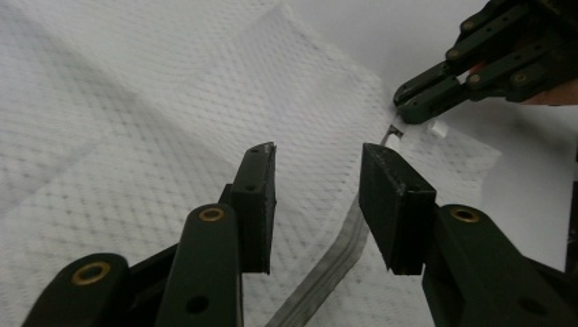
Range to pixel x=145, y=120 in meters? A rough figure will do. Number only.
0.16
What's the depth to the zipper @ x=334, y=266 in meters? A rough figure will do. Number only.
0.15
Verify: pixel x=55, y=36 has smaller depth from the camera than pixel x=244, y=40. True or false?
true
